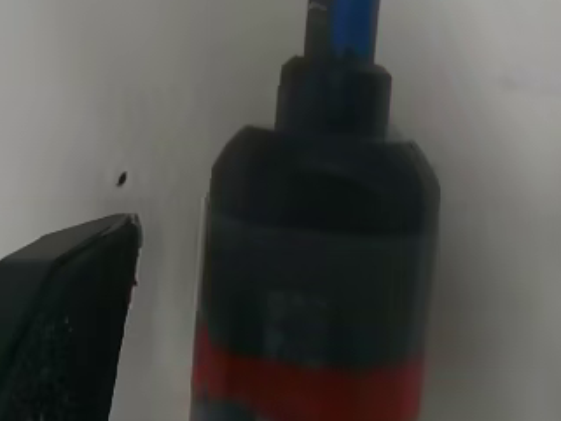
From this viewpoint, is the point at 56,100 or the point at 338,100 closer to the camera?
the point at 338,100

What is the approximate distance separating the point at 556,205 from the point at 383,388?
1.69 inches

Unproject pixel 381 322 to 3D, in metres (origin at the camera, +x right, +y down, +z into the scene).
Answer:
(0.013, 0.014, 0.087)

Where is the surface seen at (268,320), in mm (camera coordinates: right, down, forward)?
(-1, 14, 87)

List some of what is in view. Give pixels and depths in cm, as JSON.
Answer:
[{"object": "electric screwdriver", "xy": [311, 338], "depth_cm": 8.6}]

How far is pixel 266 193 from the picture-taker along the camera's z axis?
87mm

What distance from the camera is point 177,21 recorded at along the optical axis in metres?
0.117

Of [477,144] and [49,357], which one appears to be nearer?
[49,357]

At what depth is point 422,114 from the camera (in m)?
0.109

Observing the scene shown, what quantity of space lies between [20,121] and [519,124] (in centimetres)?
8.7

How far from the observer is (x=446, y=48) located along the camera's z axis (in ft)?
0.351

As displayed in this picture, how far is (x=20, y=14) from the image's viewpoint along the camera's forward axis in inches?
4.87

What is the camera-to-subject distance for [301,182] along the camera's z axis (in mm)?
85

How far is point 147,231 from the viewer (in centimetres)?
12.3

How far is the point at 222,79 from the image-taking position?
4.57 inches

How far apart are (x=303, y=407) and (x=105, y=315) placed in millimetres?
28

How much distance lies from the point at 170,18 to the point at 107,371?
60 millimetres

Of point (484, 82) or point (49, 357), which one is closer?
point (49, 357)
